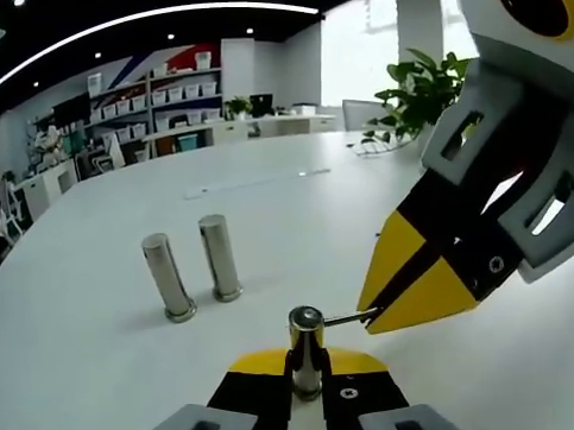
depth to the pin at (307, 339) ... 88 millimeters
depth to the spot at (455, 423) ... 75 millimeters
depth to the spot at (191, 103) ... 4574 millimeters
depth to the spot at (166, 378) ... 118 millimeters
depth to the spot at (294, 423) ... 95 millimeters
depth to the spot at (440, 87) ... 546 millimeters
